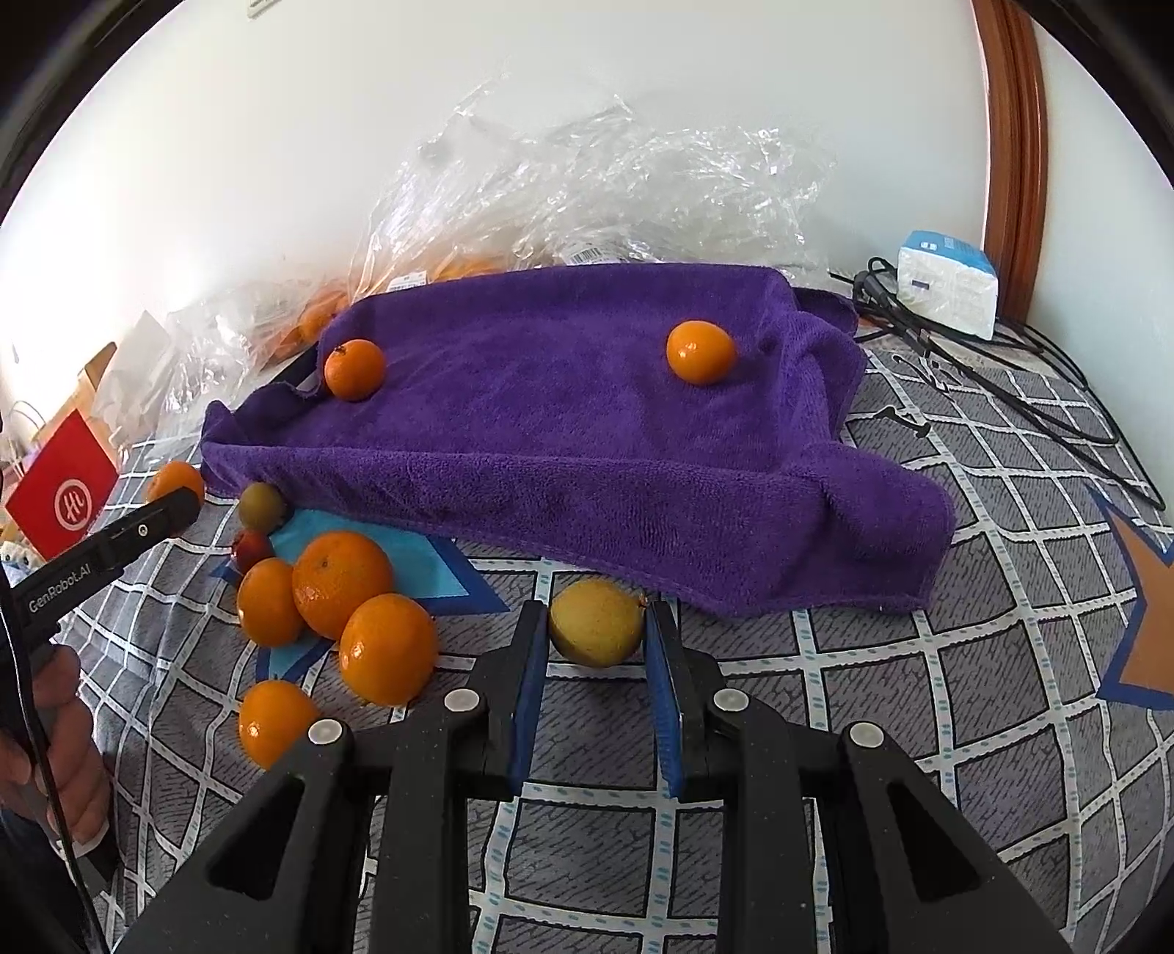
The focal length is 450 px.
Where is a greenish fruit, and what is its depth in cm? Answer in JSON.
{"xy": [596, 621], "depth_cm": 10.9}
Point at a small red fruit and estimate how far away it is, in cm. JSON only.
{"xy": [250, 548], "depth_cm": 16.6}
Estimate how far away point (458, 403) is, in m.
0.23
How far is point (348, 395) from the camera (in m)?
0.25
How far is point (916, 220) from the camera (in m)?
0.32
